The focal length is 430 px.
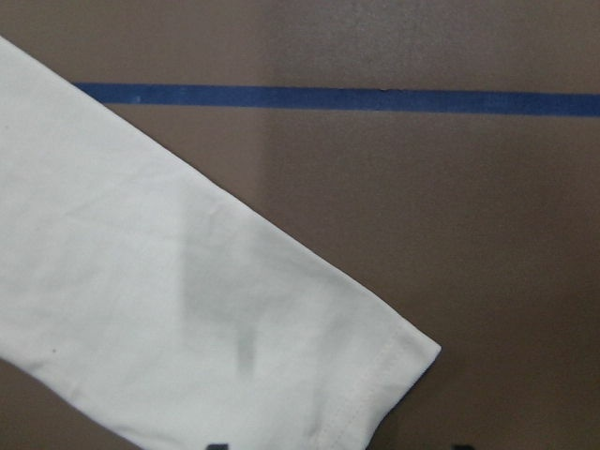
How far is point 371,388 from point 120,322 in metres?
0.122

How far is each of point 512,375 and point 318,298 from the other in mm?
90

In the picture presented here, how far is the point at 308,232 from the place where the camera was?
201 millimetres

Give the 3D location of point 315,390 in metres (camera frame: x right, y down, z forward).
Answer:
(0.006, 0.075, 0.196)

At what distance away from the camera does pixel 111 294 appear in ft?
0.686

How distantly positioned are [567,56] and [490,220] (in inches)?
3.14

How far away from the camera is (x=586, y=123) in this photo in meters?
0.188

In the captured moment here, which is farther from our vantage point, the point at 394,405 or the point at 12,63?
the point at 12,63

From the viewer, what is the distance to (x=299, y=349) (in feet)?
0.649

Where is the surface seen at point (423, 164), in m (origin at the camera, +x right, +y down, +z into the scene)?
(0.055, -0.027, 0.196)

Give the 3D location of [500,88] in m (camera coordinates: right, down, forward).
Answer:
(0.089, -0.060, 0.193)

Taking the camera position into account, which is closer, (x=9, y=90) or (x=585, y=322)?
(x=585, y=322)

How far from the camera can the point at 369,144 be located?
199 mm

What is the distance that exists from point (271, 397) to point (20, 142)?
17.8 centimetres

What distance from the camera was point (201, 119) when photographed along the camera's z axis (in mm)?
209

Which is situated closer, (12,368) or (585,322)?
(585,322)

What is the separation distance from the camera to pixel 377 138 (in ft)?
0.652

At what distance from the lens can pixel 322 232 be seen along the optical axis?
20.0cm

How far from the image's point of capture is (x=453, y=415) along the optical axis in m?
0.191

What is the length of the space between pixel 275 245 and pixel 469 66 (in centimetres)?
12.0

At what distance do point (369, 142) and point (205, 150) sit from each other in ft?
0.255
